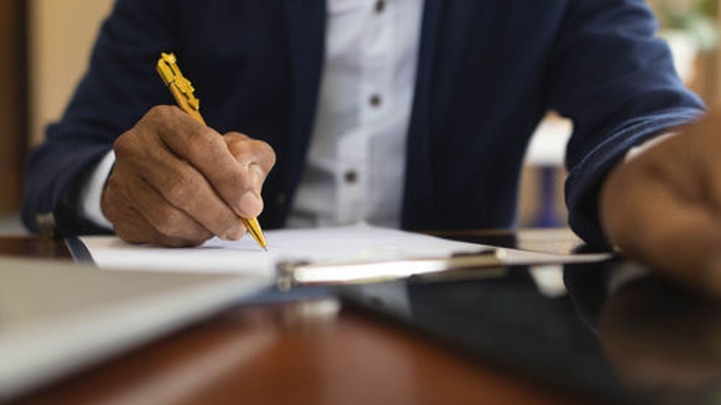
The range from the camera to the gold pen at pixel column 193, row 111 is six hundred twelve millimetres.
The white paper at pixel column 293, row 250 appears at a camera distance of five hundred seventy-two millimetres.
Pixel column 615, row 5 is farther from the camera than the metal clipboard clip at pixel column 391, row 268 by four hundred twenty-one millimetres.
